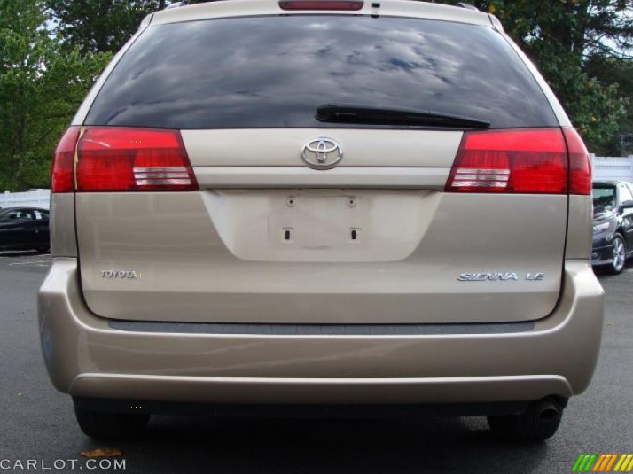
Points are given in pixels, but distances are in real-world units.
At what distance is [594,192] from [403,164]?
1145 centimetres

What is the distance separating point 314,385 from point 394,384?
0.89ft

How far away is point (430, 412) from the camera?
283 cm

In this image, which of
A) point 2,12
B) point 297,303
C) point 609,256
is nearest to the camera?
point 297,303

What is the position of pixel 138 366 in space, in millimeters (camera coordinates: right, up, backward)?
(-605, -440, -2743)

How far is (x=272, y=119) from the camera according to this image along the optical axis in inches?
110

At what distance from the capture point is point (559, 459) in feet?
11.9

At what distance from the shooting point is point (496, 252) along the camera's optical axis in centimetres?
280

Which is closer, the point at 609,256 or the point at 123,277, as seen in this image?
the point at 123,277

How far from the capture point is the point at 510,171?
2829 mm

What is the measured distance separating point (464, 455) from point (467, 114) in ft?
5.49

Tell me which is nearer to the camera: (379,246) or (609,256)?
(379,246)

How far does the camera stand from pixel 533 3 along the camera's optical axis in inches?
550

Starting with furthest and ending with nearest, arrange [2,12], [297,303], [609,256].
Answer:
1. [2,12]
2. [609,256]
3. [297,303]

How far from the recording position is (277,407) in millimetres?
2780

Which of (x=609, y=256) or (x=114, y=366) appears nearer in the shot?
(x=114, y=366)

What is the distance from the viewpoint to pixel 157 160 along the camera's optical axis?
2799 millimetres

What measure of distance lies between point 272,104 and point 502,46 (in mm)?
982

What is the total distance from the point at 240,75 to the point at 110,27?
39406 millimetres

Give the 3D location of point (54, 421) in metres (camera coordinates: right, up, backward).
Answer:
(-1.38, -0.97, -4.26)

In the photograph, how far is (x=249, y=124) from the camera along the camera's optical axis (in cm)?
280

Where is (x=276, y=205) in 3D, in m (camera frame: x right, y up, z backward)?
(-0.14, 0.11, -2.79)

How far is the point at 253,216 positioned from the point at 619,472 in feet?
6.55
